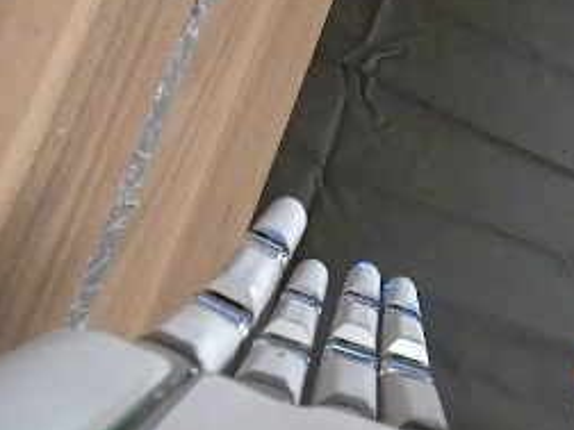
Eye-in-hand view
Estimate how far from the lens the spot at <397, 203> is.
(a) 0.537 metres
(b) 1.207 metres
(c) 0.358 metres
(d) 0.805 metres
(a)
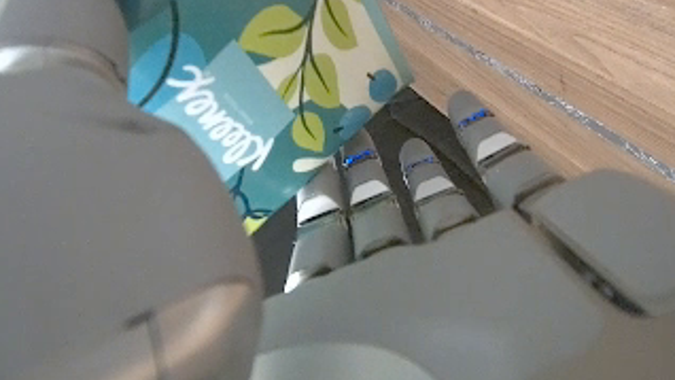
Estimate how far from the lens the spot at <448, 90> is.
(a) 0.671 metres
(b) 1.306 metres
(a)
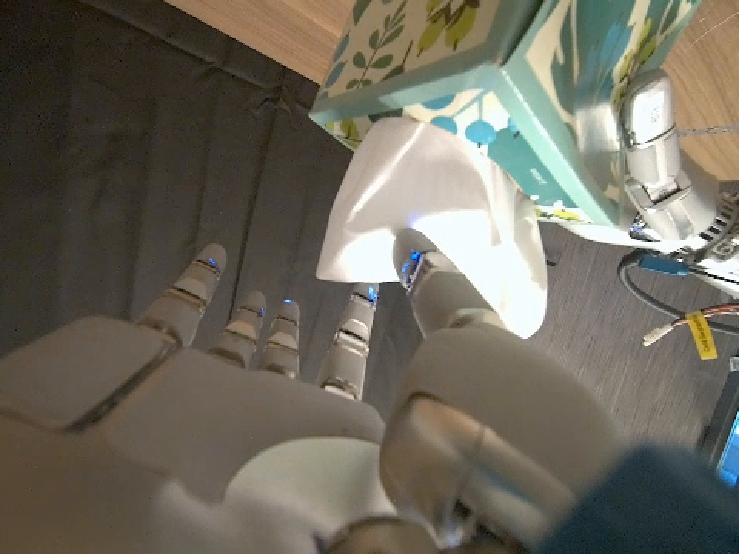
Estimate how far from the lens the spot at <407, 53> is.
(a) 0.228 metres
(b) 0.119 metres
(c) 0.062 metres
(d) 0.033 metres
(b)
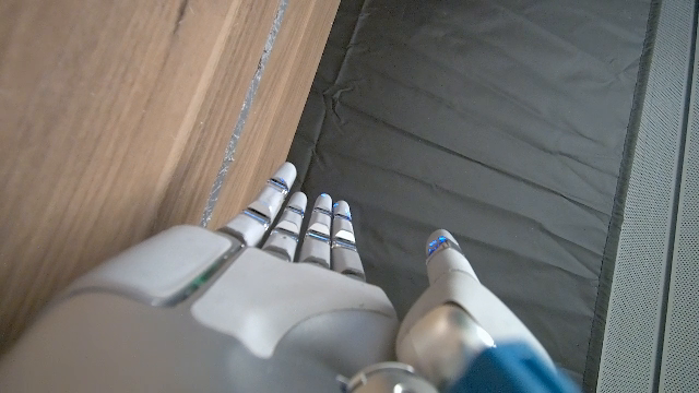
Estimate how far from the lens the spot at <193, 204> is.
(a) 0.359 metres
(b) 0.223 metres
(b)
